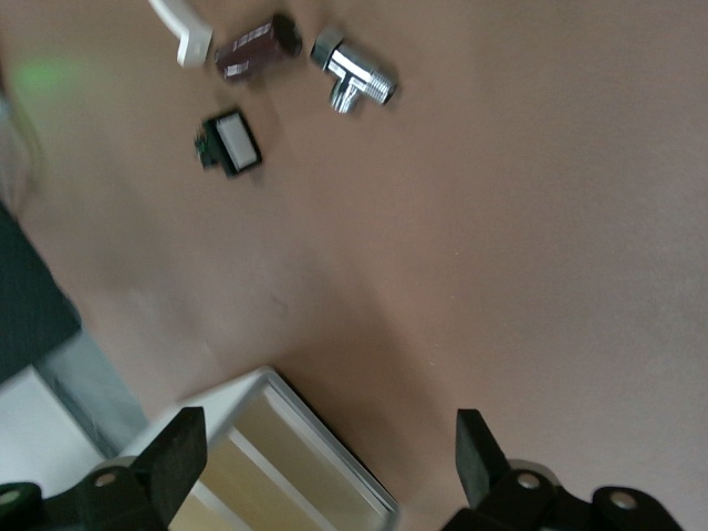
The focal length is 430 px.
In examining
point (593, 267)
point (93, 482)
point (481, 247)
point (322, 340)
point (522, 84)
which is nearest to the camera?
point (93, 482)

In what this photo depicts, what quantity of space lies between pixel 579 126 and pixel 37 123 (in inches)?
22.70

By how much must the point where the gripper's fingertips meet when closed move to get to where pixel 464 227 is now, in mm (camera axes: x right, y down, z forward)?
(89, -94, 153)

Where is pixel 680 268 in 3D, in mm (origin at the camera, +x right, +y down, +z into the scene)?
(200, -1, 262)

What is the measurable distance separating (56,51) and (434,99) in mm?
391

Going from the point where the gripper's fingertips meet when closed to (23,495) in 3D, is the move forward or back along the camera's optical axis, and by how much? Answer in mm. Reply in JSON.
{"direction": "back", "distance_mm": 68}

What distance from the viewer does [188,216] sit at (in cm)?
46.1

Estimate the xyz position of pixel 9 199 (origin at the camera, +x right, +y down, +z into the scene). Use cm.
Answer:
(-52.8, -10.7, 64.5)

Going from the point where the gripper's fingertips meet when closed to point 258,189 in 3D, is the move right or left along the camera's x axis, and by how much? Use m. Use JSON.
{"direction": "left", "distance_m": 0.081}

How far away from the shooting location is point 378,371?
1.480ft

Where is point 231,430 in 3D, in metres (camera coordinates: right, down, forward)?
(-0.141, 0.180, 0.477)

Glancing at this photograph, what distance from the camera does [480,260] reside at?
1.067 ft

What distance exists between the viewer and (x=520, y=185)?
0.28m

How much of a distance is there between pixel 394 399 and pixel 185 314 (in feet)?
1.00

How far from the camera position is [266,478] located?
1.645ft

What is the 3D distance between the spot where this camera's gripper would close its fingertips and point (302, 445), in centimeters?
43.6

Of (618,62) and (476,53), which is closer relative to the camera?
(618,62)

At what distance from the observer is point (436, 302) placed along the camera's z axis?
367 millimetres

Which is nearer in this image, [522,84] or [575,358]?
[522,84]

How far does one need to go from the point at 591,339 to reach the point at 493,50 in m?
0.21

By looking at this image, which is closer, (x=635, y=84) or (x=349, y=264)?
(x=635, y=84)

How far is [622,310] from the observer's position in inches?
11.56

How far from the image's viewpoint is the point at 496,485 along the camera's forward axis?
0.352 feet

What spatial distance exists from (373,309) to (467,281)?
0.333 feet

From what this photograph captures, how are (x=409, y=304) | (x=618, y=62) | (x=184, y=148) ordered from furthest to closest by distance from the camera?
(x=184, y=148) → (x=409, y=304) → (x=618, y=62)

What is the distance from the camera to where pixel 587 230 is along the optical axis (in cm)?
27.6

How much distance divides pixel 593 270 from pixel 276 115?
0.26 m
